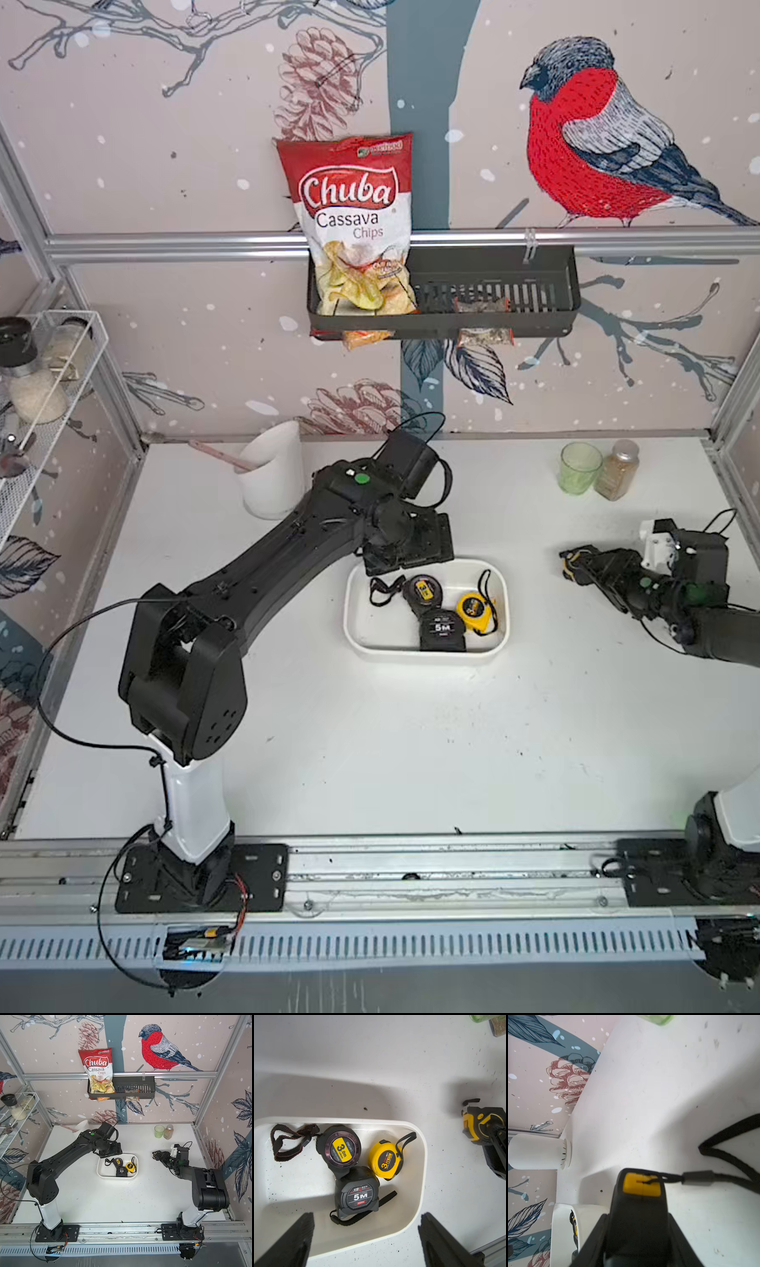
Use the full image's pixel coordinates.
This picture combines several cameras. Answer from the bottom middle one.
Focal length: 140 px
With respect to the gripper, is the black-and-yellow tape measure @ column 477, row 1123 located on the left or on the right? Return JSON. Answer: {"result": "right"}
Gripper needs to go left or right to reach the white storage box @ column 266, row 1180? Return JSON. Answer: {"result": "left"}
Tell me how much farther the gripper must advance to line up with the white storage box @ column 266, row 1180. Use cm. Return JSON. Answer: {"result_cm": 9}
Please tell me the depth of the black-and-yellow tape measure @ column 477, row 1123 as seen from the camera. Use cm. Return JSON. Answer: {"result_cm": 25}
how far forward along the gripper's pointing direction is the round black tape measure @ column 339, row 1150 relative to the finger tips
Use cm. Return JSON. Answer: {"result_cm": 10}
